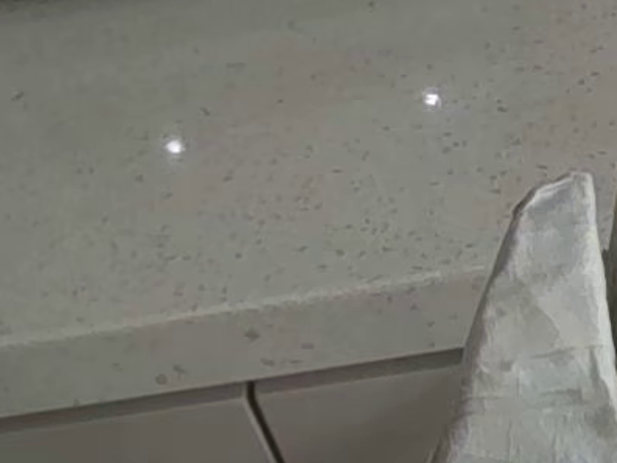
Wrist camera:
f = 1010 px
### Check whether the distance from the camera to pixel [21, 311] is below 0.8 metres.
yes

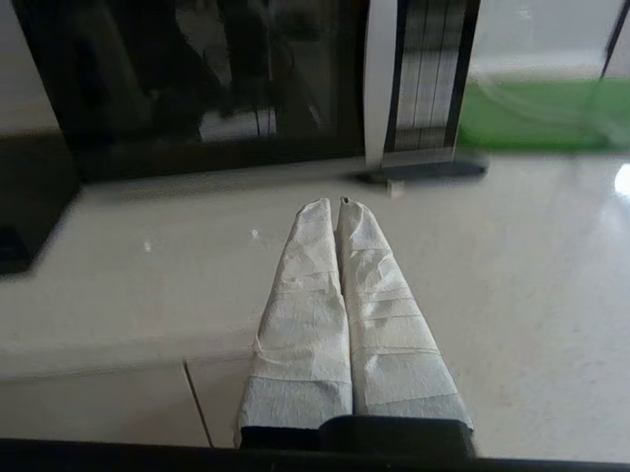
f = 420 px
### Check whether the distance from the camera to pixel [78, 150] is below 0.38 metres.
no

